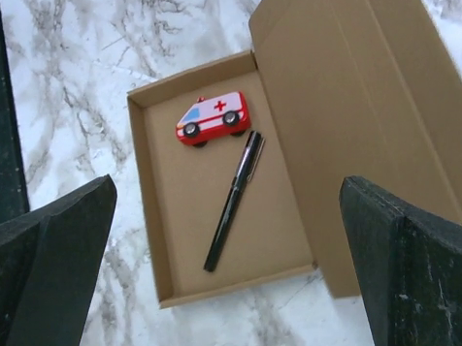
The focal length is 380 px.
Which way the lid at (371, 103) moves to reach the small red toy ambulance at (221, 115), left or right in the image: left.
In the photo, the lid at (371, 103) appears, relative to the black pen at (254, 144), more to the right.
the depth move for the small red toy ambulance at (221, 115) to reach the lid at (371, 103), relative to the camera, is closer
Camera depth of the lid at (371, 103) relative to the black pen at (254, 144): closer.
